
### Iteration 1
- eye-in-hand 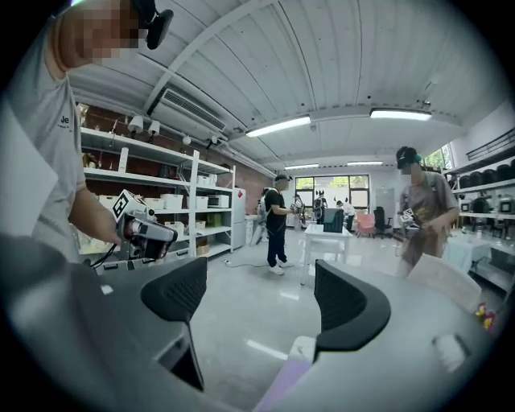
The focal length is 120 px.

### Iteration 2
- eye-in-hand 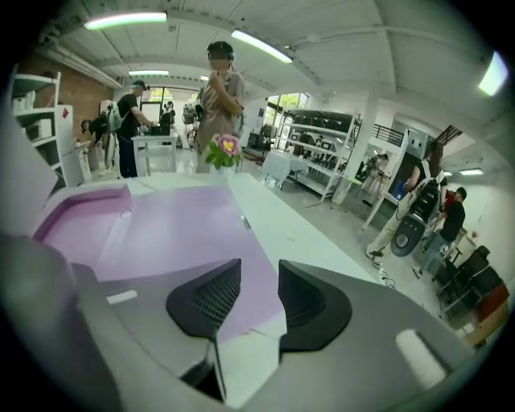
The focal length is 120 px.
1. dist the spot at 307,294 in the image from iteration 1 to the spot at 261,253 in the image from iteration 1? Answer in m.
1.59 m
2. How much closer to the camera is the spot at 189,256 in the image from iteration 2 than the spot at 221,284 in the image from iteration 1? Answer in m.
1.33 m
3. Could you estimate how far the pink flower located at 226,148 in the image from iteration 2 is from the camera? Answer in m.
0.32 m
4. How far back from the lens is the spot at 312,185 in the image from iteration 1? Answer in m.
5.56 m
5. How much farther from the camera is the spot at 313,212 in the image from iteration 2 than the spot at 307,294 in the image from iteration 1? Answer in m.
0.80 m
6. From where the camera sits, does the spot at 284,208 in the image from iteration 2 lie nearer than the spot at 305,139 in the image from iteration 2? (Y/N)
Y
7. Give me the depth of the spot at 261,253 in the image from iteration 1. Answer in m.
2.79 m
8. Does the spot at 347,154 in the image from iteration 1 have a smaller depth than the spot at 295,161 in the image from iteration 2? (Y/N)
N
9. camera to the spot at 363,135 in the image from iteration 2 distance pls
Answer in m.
1.91 m
